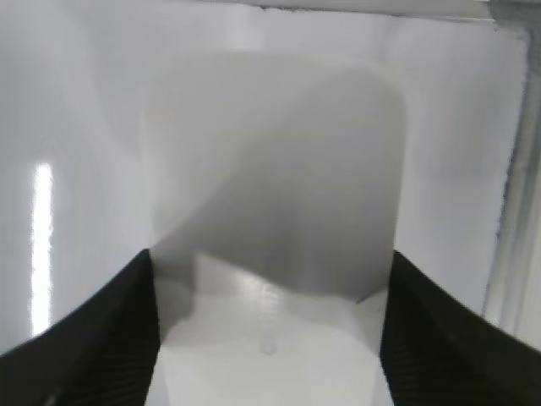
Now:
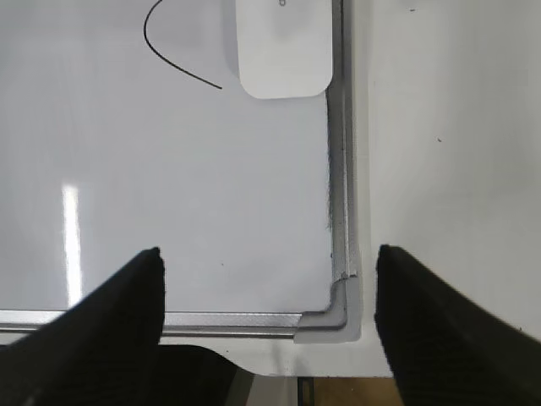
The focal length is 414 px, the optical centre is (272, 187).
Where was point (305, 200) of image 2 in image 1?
out of view
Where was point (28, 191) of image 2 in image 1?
out of view
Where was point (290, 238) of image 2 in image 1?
out of view
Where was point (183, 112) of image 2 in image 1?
out of view
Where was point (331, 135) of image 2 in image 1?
out of view
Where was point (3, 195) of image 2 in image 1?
out of view
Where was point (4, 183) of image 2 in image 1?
out of view
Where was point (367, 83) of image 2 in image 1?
out of view
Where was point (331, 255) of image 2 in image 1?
out of view
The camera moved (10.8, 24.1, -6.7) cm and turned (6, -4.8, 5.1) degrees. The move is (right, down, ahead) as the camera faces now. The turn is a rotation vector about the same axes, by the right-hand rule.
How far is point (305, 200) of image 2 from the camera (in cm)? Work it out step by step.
In image 1: out of view, so can't triangulate
Estimated depth ≈ 30.3 cm
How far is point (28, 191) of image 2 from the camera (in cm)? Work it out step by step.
In image 1: out of view, so can't triangulate
Estimated depth ≈ 32.7 cm
